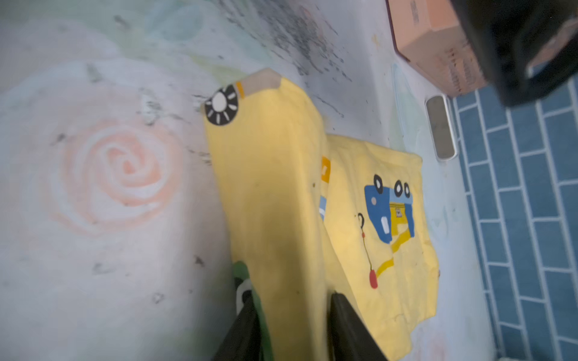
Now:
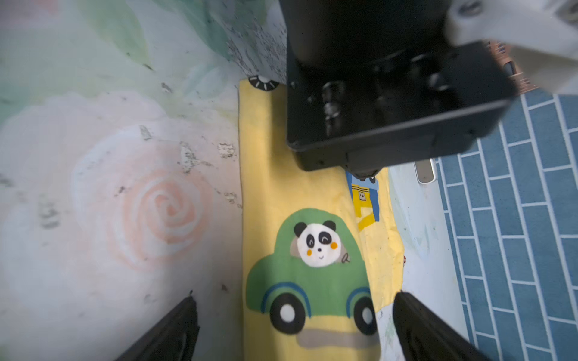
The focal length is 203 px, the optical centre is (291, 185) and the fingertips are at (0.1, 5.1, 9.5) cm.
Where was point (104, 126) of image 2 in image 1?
[36, 58]
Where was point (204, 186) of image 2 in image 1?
[173, 142]
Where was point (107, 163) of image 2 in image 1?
[41, 104]
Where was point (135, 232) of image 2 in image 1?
[80, 189]
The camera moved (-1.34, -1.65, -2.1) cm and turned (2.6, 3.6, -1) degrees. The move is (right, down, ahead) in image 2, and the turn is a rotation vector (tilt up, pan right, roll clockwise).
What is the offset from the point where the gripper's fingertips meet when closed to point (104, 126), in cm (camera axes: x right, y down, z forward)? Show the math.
Same point in image 1: (36, 58)
Lens distortion: small
With the camera's turn undone = (36, 58) rotated by (-2.6, -3.6, 1) degrees = (11, 56)
Shift in x = 11 − 104 = -93 px
Pixels from centre = 11 − 291 = -280 px
Depth = (focal length × move right − pixels from centre × move ahead) ÷ shift = (203 × (-1.34) − (-280) × (-2.1)) ÷ (-93) = (-272.02 − 588) ÷ (-93) = -860.02 ÷ (-93) = 9.2 cm
Right of the camera = (x − centre x) × depth ÷ focal length = (104 − 291) × 9.2 ÷ 203 = -8.5 cm
Down from the camera = (y − centre y) × depth ÷ focal length = (126 − 185) × 9.2 ÷ 203 = -2.7 cm
Offset = (right, down, depth) − fingertips = (-8.5, -2.7, 9.2) − (0.1, 5.1, 9.5) = (-8.6, -7.8, -0.3) cm
Between the fingers? no
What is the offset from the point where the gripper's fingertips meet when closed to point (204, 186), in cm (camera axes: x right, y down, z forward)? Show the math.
Same point in image 1: (173, 142)
Lens distortion: small
With the camera's turn undone = (173, 142) rotated by (-2.6, -3.6, 1) degrees = (157, 148)
Shift in x = 157 − 204 = -47 px
Pixels from centre = 157 − 291 = -134 px
Depth = (focal length × move right − pixels from centre × move ahead) ÷ shift = (203 × (-1.34) − (-134) × (-2.1)) ÷ (-47) = (-272.02 − 281.4) ÷ (-47) = -553.42 ÷ (-47) = 11.8 cm
Right of the camera = (x − centre x) × depth ÷ focal length = (204 − 291) × 11.8 ÷ 203 = -5.1 cm
Down from the camera = (y − centre y) × depth ÷ focal length = (186 − 185) × 11.8 ÷ 203 = 0.1 cm
Offset = (right, down, depth) − fingertips = (-5.1, 0.1, 11.8) − (0.1, 5.1, 9.5) = (-5.2, -5.0, 2.3) cm
Between the fingers? no
